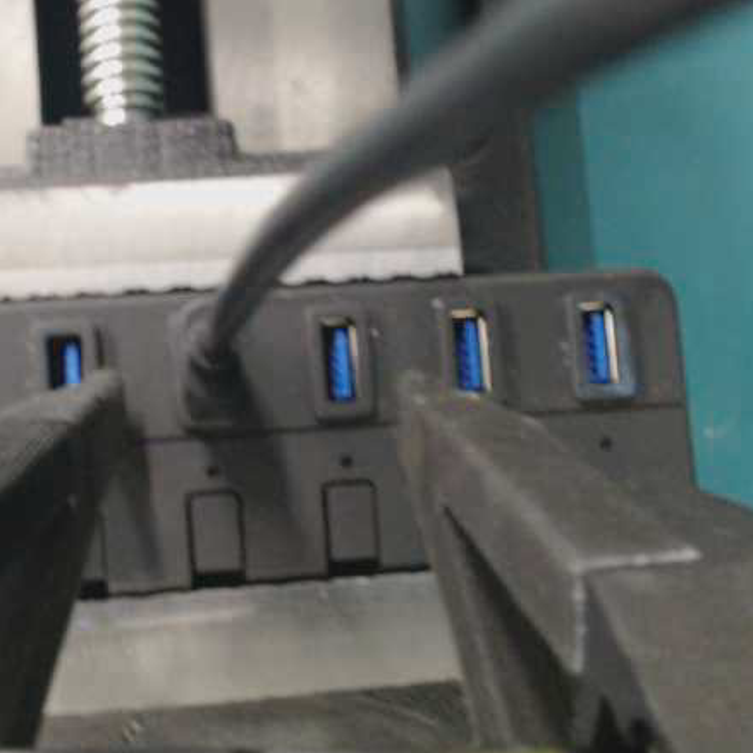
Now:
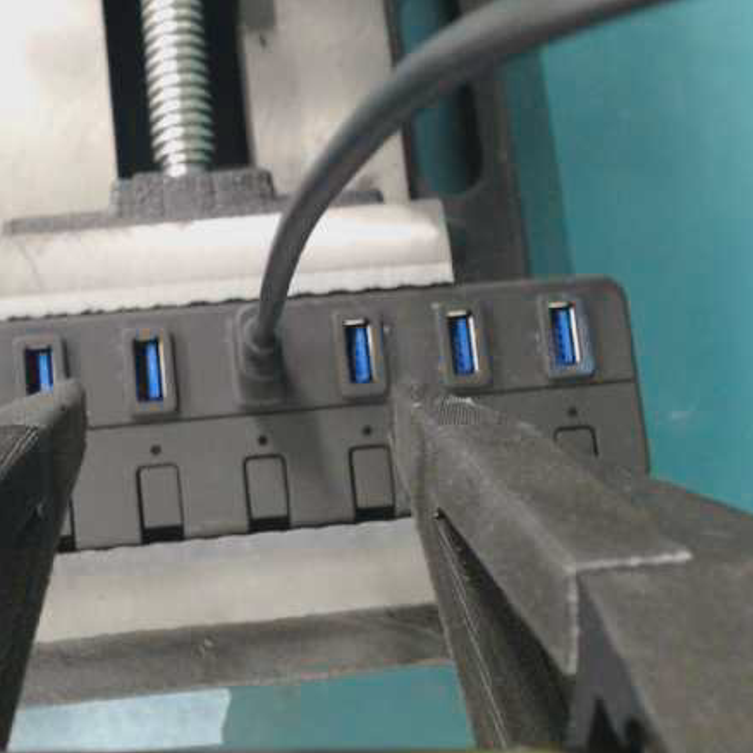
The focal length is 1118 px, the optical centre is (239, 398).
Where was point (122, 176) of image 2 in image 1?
[46, 122]
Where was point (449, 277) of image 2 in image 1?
[456, 267]
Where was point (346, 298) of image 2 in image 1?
[325, 290]
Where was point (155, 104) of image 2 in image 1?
[88, 29]
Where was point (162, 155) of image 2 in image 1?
[95, 96]
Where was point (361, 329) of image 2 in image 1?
[343, 331]
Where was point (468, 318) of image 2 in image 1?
[478, 321]
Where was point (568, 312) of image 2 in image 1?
[604, 315]
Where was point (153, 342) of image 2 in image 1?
[74, 342]
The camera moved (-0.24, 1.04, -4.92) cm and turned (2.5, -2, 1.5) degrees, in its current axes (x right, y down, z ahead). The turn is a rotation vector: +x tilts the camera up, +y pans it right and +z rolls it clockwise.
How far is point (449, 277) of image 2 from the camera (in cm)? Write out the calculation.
Match in image 1: (456, 267)
Lens distortion: small
Without the rotation = (456, 267) rotated by (-2.5, 2, -1.5) degrees = (493, 309)
Disparity in x = 493 - 449 = 44 px
Pixels from centre = 493 - 239 = 254 px
Depth = (focal length * move right - pixels from centre * move ahead) / disparity = (1118 * (-0.24) - 254 * (-4.92)) / 44 = (-268.32 - (-1249.68)) / 44 = 981.36 / 44 = 22.3 cm
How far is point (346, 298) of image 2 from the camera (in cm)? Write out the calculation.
Match in image 1: (325, 290)
Lens distortion: small
Without the rotation = (325, 290) rotated by (-2.5, 2, -1.5) degrees = (362, 336)
Disparity in y = 336 - 298 = 38 px
Pixels from centre = 336 - 398 = -62 px
Depth = (focal length * move down - pixels from centre * move ahead) / disparity = (1118 * 1.04 - (-62) * (-4.92)) / 38 = (1162.72 - 305.04) / 38 = 857.68 / 38 = 22.6 cm
